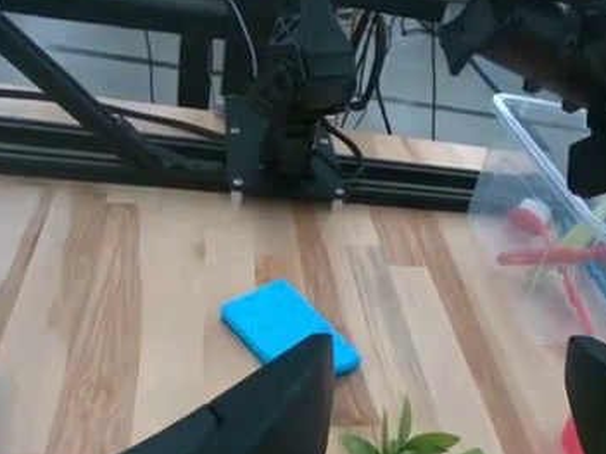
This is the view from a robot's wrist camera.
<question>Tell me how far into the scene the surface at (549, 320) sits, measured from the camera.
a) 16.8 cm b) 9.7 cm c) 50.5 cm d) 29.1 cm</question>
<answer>c</answer>
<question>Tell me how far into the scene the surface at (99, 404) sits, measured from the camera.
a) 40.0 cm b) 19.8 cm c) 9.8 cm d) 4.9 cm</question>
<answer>a</answer>
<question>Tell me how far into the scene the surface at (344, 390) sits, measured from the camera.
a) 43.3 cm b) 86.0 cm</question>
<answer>a</answer>
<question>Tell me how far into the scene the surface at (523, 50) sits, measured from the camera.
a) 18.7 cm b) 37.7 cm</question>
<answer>b</answer>
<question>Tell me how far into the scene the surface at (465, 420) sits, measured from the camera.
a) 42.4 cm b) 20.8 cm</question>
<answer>a</answer>
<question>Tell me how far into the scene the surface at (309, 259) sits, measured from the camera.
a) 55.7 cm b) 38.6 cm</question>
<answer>a</answer>
